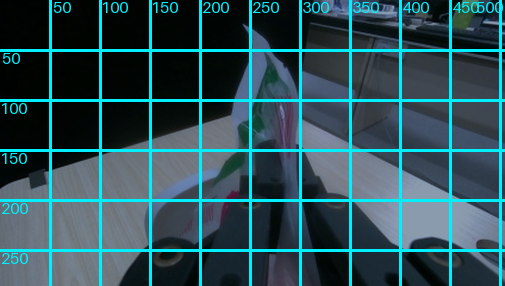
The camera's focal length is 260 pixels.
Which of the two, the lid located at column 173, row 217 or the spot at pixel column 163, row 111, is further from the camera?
The spot at pixel column 163, row 111
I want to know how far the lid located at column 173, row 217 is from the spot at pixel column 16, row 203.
367 mm
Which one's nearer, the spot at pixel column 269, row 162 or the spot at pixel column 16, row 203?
The spot at pixel column 269, row 162
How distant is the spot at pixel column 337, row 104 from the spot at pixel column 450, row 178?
1035 mm
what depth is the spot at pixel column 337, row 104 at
2302 mm
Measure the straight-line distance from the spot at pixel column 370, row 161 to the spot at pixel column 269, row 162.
490 mm
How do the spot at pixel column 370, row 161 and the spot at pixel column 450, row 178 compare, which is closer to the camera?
The spot at pixel column 370, row 161
